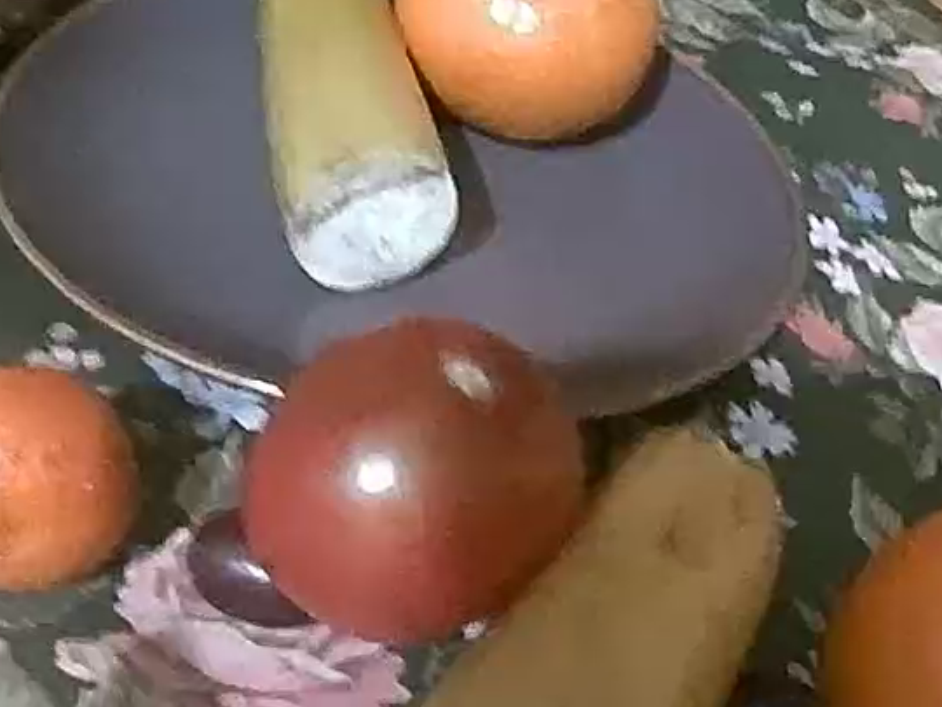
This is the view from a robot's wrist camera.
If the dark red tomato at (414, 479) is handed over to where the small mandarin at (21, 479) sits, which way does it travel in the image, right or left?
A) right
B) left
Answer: B
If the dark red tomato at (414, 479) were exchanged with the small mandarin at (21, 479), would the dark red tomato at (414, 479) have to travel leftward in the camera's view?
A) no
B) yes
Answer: B
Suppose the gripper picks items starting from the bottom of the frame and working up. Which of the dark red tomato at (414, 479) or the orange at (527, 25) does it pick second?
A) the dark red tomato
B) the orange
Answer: B
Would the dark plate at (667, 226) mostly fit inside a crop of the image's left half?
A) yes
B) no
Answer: B
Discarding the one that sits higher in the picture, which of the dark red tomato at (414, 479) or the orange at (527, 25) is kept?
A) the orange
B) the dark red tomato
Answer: B
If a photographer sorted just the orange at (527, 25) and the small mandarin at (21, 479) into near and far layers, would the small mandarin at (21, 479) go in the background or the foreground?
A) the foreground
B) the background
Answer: A
